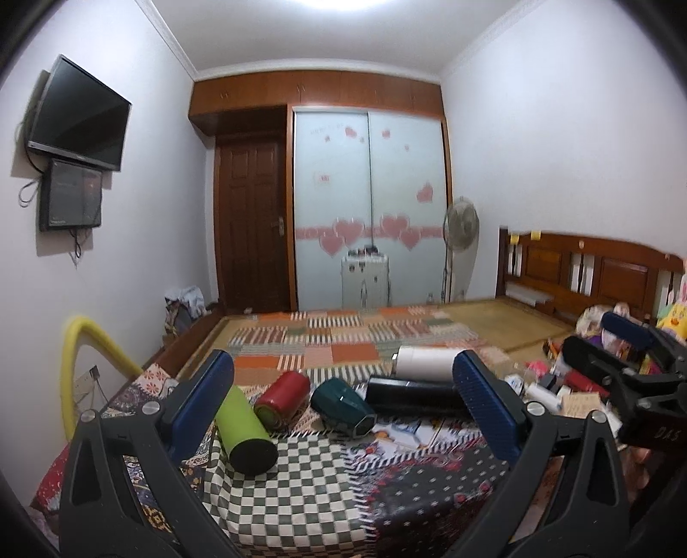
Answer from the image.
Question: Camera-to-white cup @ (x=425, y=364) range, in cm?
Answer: 41.9 cm.

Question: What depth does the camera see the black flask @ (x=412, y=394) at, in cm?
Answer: 36.3 cm.

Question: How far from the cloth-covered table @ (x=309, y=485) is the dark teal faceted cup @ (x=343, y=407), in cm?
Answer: 12.3 cm.

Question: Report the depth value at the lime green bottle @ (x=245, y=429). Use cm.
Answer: 27.1 cm.

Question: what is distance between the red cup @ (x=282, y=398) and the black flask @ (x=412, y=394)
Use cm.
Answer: 19.9 cm.

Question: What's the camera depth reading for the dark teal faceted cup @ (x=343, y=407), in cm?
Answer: 33.6 cm.

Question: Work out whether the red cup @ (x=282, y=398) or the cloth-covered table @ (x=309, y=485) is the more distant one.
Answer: The red cup.

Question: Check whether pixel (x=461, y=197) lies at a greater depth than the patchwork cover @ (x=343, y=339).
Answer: Yes.

